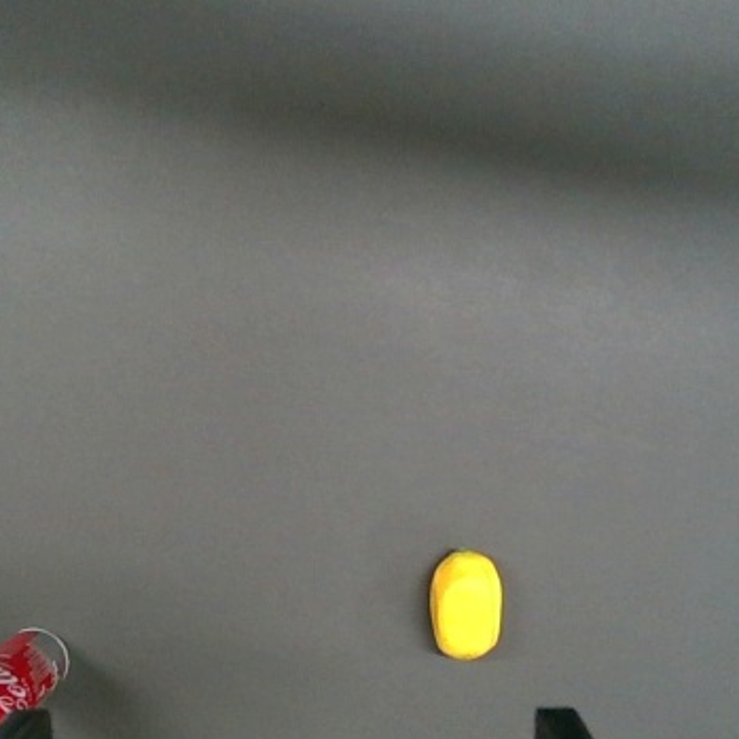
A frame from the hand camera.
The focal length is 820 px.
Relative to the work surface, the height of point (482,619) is 0.040 m.
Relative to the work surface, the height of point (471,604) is 0.042 m.
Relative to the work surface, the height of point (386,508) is 0.000 m.
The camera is 0.614 m above the work surface.
